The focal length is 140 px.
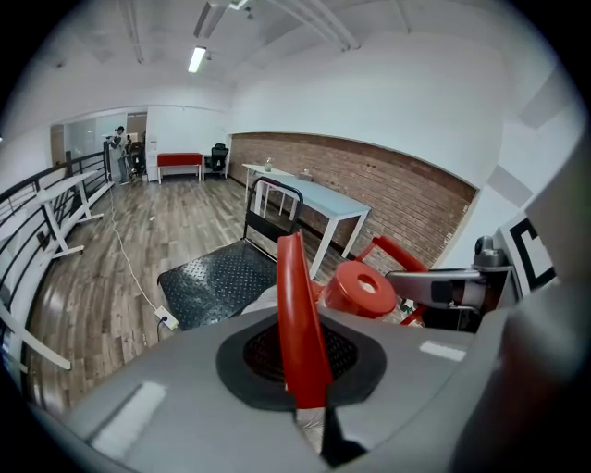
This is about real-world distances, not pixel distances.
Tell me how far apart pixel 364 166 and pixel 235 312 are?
5.932ft

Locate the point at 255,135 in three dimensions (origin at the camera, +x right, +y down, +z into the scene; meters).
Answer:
(-0.896, -2.287, 2.667)

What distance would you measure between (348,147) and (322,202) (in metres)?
0.980

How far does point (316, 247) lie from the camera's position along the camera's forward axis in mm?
1852

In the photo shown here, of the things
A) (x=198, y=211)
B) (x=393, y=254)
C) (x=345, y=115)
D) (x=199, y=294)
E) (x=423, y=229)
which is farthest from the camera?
(x=198, y=211)

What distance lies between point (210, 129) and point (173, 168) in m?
1.531

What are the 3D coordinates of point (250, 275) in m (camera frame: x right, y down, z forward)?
(-0.342, 0.294, 0.998)

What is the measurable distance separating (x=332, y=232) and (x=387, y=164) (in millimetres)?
1004

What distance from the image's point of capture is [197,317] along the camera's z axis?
24.47 inches

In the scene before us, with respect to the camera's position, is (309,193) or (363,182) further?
(363,182)

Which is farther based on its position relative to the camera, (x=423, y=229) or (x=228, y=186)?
(x=228, y=186)

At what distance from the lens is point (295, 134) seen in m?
1.936

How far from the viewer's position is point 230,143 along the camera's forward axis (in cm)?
362.7

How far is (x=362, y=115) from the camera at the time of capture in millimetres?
1139

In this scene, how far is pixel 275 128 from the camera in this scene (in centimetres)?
207.4

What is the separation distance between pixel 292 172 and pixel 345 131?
1.041m

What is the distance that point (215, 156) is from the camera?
10.226 ft

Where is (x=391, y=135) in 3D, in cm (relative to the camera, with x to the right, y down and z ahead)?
(94.6, -99.0, 102.2)

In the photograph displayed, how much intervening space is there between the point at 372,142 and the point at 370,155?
15.1 centimetres

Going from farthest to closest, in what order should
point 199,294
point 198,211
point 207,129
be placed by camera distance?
1. point 207,129
2. point 198,211
3. point 199,294

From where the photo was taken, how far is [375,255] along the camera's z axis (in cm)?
152.0

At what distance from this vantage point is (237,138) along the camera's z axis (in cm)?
329.3

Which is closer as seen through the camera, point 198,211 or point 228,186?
point 198,211
